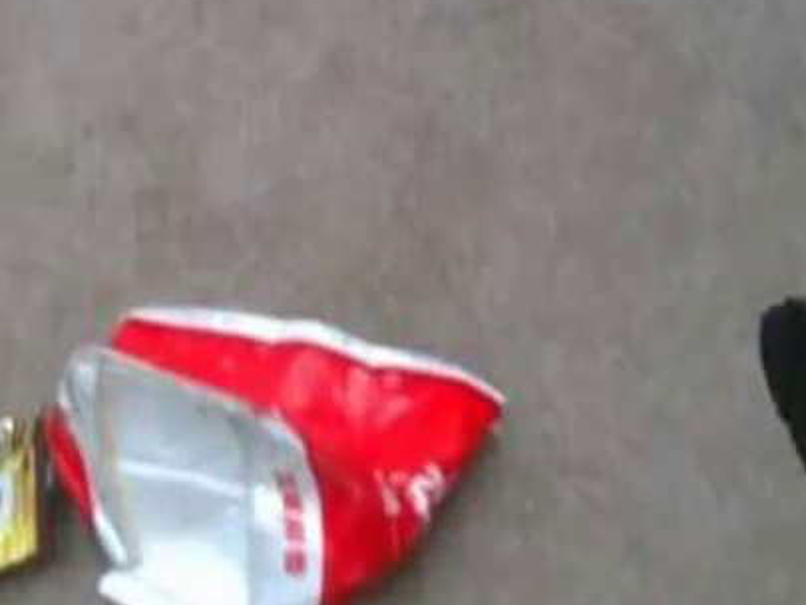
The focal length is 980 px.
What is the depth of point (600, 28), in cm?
44.5
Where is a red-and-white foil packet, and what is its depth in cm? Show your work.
Location: (261, 464)
Edge pixels: (67, 369), (410, 551)
Apparent size = √((410 - 67)² + (551 - 369)²) = 388 px
Physical size ≈ 12.3 cm
Depth = focal length · physical size / apparent size = 980 · 12.3 / 388 = 31.1 cm
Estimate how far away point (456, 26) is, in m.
0.47
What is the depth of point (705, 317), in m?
0.35
